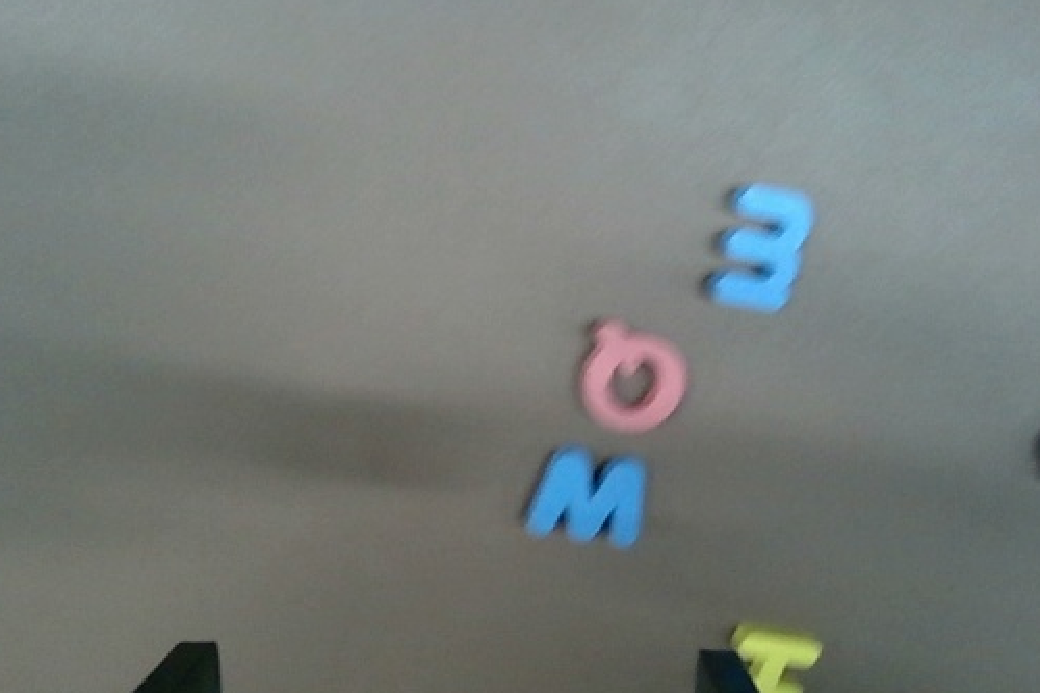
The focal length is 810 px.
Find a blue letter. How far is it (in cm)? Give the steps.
Position in the image: (570, 494)
Edge pixels: (537, 489), (642, 504)
Size in the image = √((642 − 537)² + (504 − 489)²) = 106 px
True size ≈ 3.7 cm
Depth = focal length × true size / size in the image = 810 × 3.7 / 106 = 28.3 cm
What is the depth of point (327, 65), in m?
0.233
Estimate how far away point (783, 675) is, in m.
0.313
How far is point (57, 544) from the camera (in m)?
0.273
